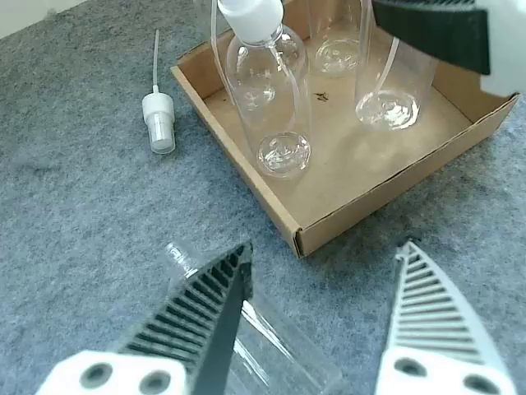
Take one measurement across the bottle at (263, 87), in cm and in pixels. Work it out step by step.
Real size: about 3.9 cm
Opposite edges: (231, 91), (307, 83)
Apparent size = sqrt((307 - 231)^2 + (91 - 83)^2) = 76 px
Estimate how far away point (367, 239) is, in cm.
21.6
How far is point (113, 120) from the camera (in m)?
0.291
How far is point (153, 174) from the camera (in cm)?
26.2
